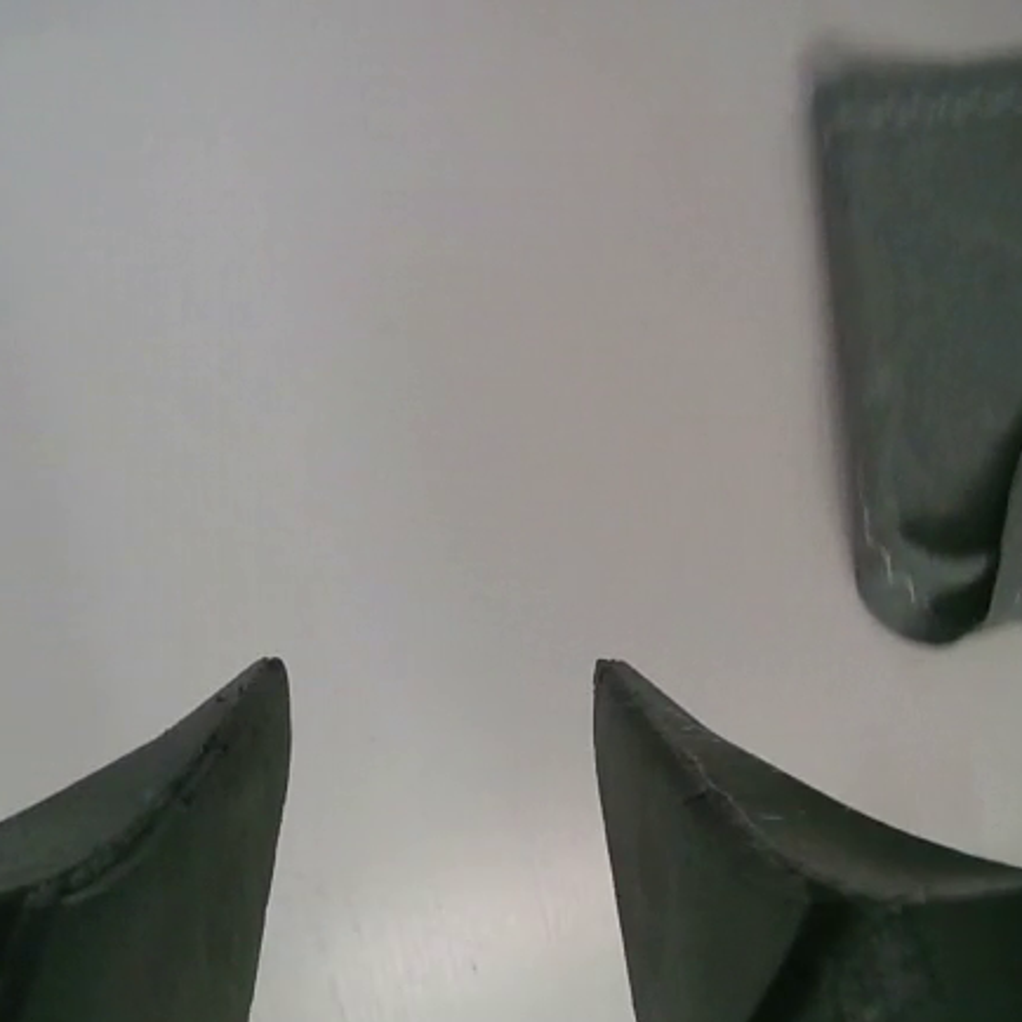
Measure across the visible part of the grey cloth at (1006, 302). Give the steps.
Actual size ≈ 26.9 cm
Edge pixels: (1006, 60), (1006, 620)
Size in the image = 620 - 60 = 560 px
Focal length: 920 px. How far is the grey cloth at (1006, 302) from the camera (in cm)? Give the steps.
Distance = focal length * actual size / size in the image = 920 * 26.9 / 560 = 44.2 cm
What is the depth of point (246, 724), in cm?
11.6
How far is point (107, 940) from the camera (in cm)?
7.1
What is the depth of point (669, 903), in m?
0.099
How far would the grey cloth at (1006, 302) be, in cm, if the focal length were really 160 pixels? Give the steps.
Distance = focal length * actual size / size in the image = 160 * 26.9 / 560 = 7.7 cm
